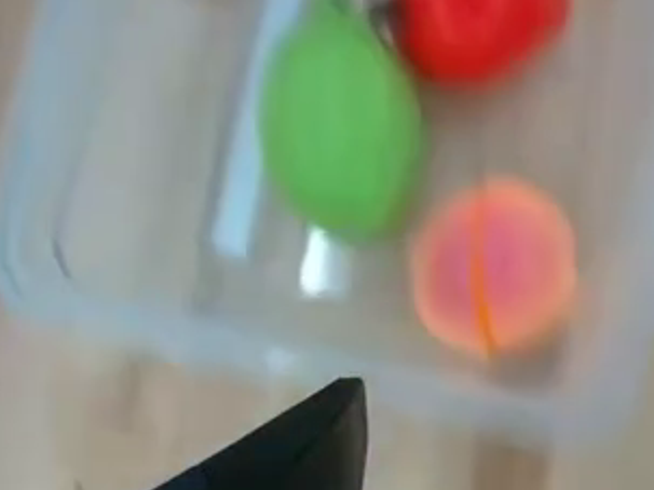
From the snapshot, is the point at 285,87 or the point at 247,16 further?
the point at 247,16

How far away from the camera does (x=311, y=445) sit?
3.26 inches

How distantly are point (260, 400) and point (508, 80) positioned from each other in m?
0.142

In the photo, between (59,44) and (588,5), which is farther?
(59,44)

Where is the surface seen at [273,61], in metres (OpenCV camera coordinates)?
(-0.015, -0.054, 0.218)

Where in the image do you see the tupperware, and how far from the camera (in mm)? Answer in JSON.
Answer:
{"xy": [55, 242], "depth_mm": 261}

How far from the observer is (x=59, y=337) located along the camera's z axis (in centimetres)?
25.7

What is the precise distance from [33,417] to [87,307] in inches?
1.61

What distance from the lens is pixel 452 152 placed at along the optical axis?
0.247m

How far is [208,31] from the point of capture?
0.858 feet

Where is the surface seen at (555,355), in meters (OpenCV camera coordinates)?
(0.080, 0.039, 0.235)

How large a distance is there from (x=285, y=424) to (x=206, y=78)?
0.629ft

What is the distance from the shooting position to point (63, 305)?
258 millimetres

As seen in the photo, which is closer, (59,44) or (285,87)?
(285,87)

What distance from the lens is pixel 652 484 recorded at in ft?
0.742

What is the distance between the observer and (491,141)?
0.805 ft

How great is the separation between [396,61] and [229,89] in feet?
0.229

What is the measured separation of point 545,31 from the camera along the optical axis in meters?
0.208
